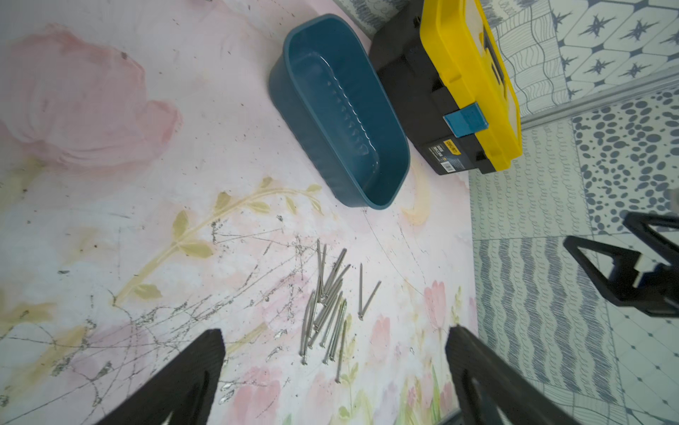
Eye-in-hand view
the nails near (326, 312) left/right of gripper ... Left.
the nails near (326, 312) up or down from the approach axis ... Down.
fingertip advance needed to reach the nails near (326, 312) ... 17 centimeters.
